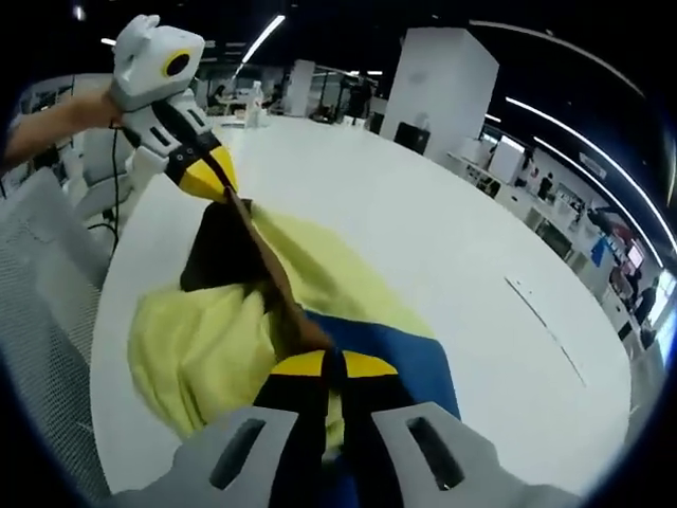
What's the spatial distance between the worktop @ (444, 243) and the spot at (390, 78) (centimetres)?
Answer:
367.8 centimetres
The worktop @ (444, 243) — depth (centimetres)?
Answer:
35.4 centimetres
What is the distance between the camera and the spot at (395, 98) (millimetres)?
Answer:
2553 millimetres
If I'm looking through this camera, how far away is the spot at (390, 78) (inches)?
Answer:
105.2 inches
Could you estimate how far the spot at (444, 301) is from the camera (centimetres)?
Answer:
24.3 centimetres
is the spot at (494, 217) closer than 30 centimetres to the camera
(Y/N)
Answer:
N
